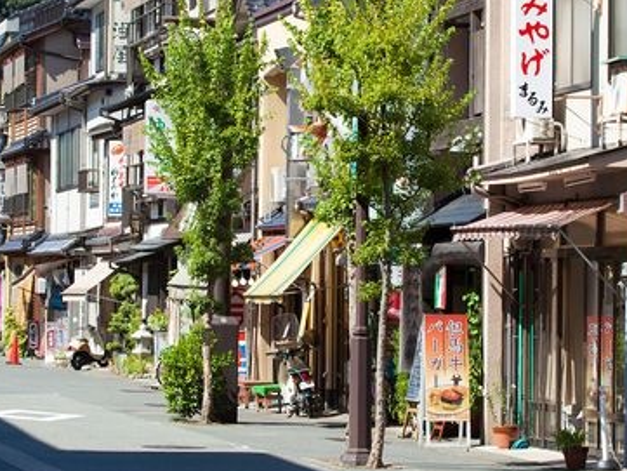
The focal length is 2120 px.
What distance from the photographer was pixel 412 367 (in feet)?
115

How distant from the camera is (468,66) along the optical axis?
36.9 meters

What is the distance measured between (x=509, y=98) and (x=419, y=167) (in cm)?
319

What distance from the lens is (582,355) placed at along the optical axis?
101ft

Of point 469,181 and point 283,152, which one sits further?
point 283,152

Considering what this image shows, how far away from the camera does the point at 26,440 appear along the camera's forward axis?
29979 mm

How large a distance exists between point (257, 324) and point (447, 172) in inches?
831

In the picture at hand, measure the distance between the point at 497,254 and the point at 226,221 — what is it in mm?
5275

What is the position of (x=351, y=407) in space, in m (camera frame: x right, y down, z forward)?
(0.51, 2.28, 28.15)

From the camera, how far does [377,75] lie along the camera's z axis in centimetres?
2736

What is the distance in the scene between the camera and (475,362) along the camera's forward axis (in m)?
33.3

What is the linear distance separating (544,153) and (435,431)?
501cm

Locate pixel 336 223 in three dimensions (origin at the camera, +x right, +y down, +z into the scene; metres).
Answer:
(0.31, -0.17, 28.75)

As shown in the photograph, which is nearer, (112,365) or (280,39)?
(280,39)

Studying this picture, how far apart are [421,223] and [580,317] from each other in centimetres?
325

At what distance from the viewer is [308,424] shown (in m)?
37.5

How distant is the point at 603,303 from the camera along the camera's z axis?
1181 inches

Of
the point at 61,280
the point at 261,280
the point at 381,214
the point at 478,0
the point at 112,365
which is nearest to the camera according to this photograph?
the point at 381,214

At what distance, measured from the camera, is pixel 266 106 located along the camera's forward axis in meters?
48.9

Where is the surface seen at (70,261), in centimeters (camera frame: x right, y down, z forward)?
(-872, 93, 7641)

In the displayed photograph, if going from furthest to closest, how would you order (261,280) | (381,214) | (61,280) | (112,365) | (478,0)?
(61,280) → (112,365) → (261,280) → (478,0) → (381,214)

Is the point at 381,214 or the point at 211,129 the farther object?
the point at 211,129

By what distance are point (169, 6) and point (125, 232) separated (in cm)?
849
